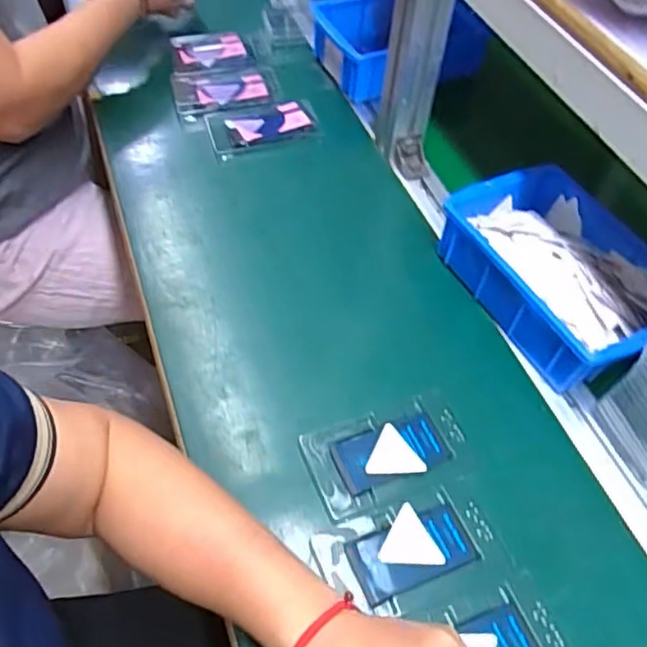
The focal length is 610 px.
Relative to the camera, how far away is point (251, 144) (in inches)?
27.67

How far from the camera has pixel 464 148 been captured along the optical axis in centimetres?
86.4

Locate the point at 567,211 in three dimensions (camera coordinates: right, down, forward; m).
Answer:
(0.231, -0.106, 0.608)

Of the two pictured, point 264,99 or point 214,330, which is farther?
point 264,99

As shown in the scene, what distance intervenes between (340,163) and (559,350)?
0.330m

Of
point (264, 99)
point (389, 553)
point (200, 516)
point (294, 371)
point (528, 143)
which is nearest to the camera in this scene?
point (200, 516)

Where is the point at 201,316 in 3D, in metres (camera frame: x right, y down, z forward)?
(-0.113, -0.006, 0.560)

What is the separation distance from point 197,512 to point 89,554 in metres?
0.402

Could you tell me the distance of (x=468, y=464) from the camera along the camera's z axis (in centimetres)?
48.0

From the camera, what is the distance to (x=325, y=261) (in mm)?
607

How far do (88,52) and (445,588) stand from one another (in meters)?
0.666

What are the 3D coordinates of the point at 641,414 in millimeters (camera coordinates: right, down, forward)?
(234, 68, 468)

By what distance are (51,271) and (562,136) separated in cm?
68.3

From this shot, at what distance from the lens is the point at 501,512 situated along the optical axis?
0.459 meters

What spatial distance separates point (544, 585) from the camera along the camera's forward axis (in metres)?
0.428

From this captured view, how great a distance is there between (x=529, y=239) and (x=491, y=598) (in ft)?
1.016

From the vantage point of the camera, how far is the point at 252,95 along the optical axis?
0.751m

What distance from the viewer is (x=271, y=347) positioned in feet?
1.777

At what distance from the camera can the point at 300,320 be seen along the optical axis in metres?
0.560

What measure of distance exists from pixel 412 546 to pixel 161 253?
1.192 feet

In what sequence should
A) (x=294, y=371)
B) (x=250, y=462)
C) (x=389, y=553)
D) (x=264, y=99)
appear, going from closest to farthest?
(x=389, y=553)
(x=250, y=462)
(x=294, y=371)
(x=264, y=99)

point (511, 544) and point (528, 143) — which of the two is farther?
point (528, 143)

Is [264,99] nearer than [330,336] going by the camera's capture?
No
